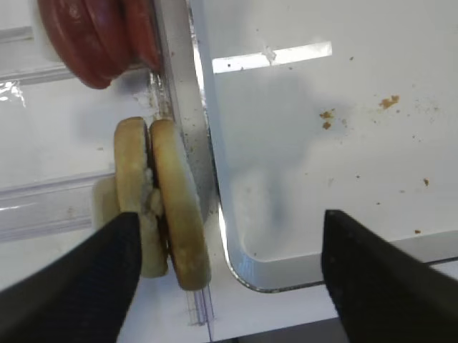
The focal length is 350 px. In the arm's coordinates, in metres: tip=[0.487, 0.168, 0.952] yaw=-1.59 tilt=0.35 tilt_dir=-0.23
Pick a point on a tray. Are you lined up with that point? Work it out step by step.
Tray: at (286, 164)
Where the gripper would land: (217, 191)
Error right in the picture ≈ 0.049 m
Error up in the picture ≈ 0.016 m
Picture right, in the arm's axes = (cos(yaw), sin(yaw)) = (cos(-1.59), sin(-1.59)) = (-0.019, -1.000)
Picture up, in the arm's axes = (-sin(yaw), cos(yaw)) = (1.000, -0.019)
Move = error right · picture right + error up · picture up = 0.049 · (-0.019, -1.000) + 0.016 · (1.000, -0.019) = (0.015, -0.049) m
New position = tip + move = (0.487, 0.168) + (0.015, -0.049) = (0.502, 0.119) m
Length of the move = √(0.015² + (-0.049)²) = 0.051 m
Lined up (within 0.02 m)? 0.051 ≥ 0.02, so no
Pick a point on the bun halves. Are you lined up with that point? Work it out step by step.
Bun halves: at (180, 207)
Where the gripper would land: (217, 191)
Error right in the picture ≈ -0.020 m
Error up in the picture ≈ 0.004 m
Picture right, in the arm's axes = (cos(yaw), sin(yaw)) = (cos(-1.59), sin(-1.59)) = (-0.019, -1.000)
Picture up, in the arm's axes = (-sin(yaw), cos(yaw)) = (1.000, -0.019)
Move = error right · picture right + error up · picture up = -0.020 · (-0.019, -1.000) + 0.004 · (1.000, -0.019) = (0.004, 0.020) m
New position = tip + move = (0.487, 0.168) + (0.004, 0.020) = (0.491, 0.188) m
Length of the move = √(0.004² + 0.020²) = 0.02040 m
Lined up (within 0.02 m)? 0.02040 ≥ 0.02, so no
